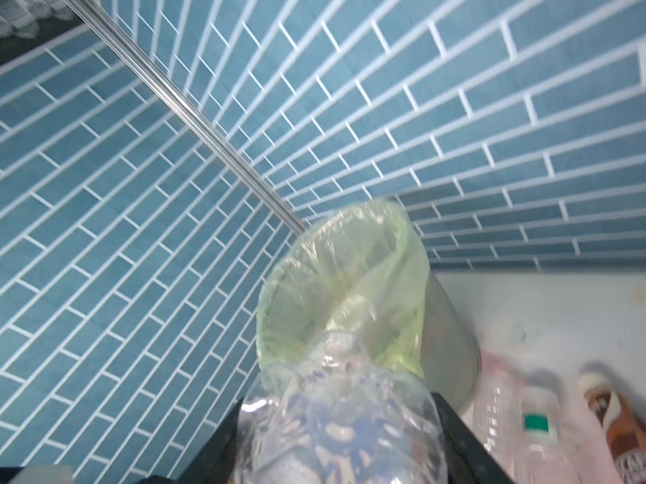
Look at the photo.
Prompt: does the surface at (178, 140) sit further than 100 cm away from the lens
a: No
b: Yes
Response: a

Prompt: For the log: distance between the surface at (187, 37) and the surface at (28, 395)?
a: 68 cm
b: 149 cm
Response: a

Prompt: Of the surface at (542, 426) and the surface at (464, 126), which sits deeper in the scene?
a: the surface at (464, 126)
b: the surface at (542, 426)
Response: a

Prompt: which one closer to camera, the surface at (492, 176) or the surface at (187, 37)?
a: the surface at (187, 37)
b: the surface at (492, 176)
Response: b

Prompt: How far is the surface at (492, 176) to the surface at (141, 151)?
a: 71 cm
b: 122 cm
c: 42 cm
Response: a

